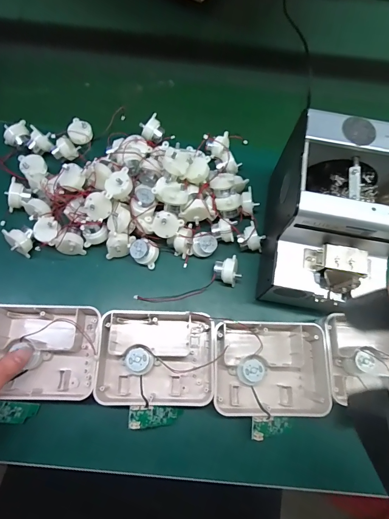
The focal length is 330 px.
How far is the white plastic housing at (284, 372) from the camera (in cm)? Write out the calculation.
Opposite edges: (214, 370), (329, 370)
Real span ≈ 13.3 cm
Apparent span = 329 − 214 = 115 px
Distance = focal length × real span ÷ apparent span = 330 × 13.3 ÷ 115 = 38.2 cm
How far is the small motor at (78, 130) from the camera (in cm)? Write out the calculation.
Opposite edges: (77, 117), (77, 145)
Real span ≈ 4.0 cm
Apparent span = 145 − 117 = 28 px
Distance = focal length × real span ÷ apparent span = 330 × 4.0 ÷ 28 = 47.1 cm
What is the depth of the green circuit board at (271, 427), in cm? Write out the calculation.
Opposite edges: (251, 427), (291, 426)
Real span ≈ 4.4 cm
Apparent span = √((291 − 251)² + (427 − 426)²) = 40 px
Distance = focal length × real span ÷ apparent span = 330 × 4.4 ÷ 40 = 36.3 cm
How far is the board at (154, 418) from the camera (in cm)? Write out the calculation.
Opposite edges: (128, 413), (180, 413)
Real span ≈ 5.7 cm
Apparent span = 180 − 128 = 52 px
Distance = focal length × real span ÷ apparent span = 330 × 5.7 ÷ 52 = 36.2 cm
